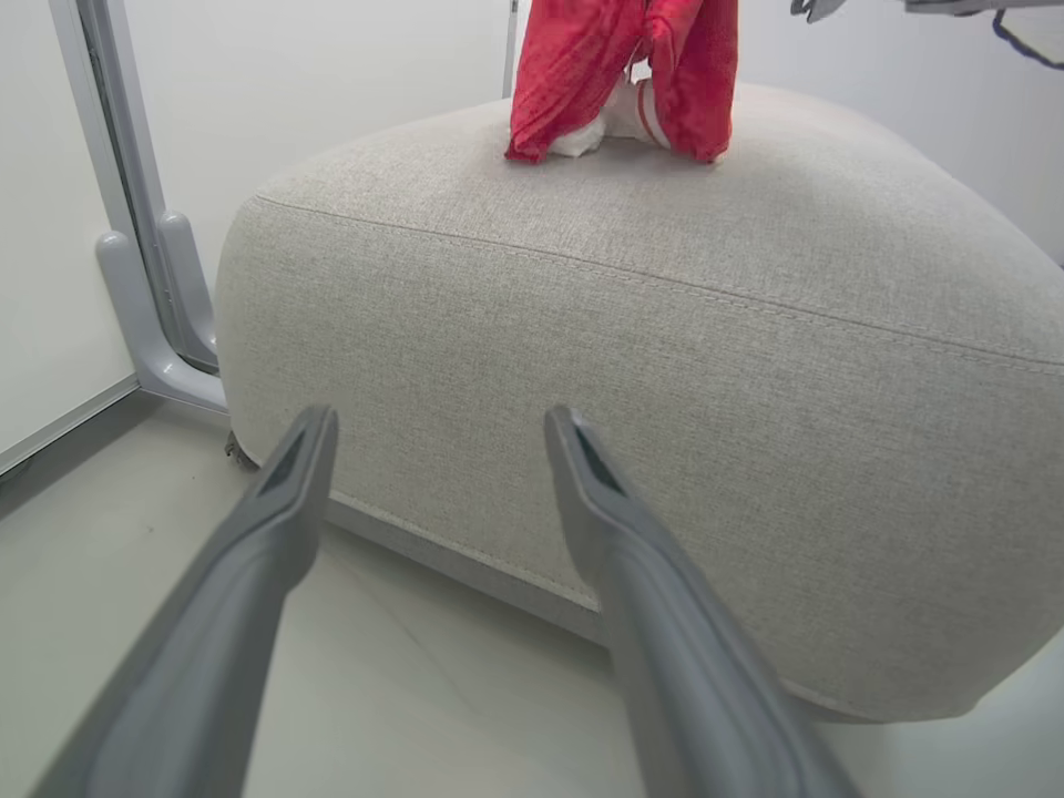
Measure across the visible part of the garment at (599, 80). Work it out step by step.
Real span ≈ 12.4 cm
Opposite edges: (517, 80), (733, 80)
Apparent span = 733 − 517 = 216 px
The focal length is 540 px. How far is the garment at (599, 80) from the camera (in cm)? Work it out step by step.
Distance from the camera = focal length × real span ÷ apparent span = 540 × 12.4 ÷ 216 = 31.0 cm
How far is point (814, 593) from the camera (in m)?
0.269
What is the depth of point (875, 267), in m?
0.250
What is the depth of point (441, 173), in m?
0.344
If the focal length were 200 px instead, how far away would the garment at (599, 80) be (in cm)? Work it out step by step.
Distance from the camera = focal length × real span ÷ apparent span = 200 × 12.4 ÷ 216 = 11.5 cm
